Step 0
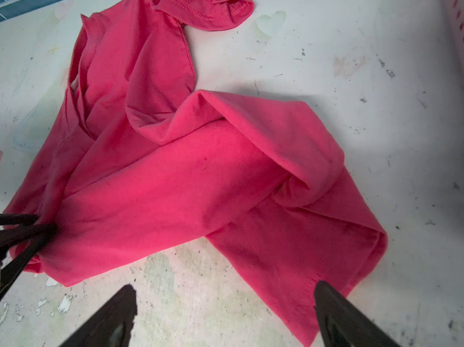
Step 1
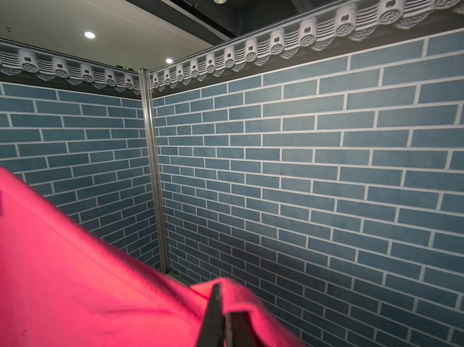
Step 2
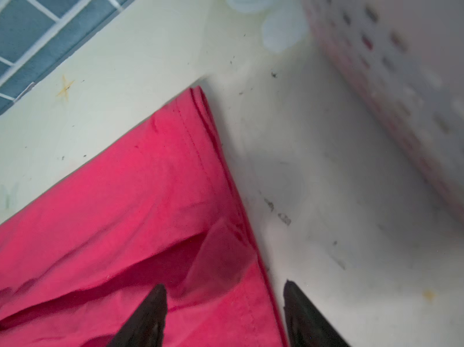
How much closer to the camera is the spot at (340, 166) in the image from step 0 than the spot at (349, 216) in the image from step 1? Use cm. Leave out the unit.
37.6
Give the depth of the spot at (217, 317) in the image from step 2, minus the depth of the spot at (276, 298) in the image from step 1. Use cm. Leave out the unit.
-58.0
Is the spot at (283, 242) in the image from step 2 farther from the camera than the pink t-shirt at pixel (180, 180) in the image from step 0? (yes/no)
No
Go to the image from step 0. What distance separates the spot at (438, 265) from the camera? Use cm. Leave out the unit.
14.3
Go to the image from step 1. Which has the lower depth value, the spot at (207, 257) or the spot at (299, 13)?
spot at (299, 13)
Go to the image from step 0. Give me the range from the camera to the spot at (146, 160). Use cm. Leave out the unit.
18.2
